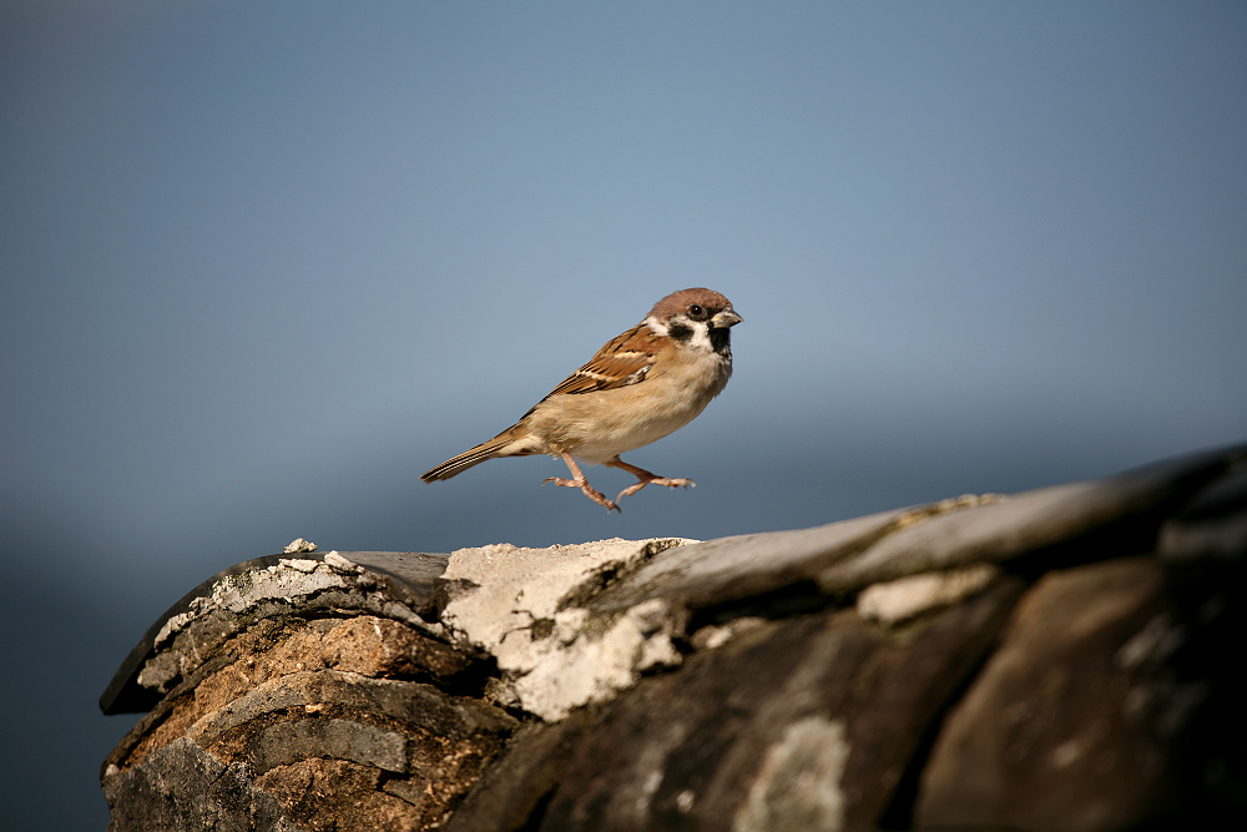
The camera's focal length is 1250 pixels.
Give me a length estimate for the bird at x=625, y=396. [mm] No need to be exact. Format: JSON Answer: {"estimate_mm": 137}
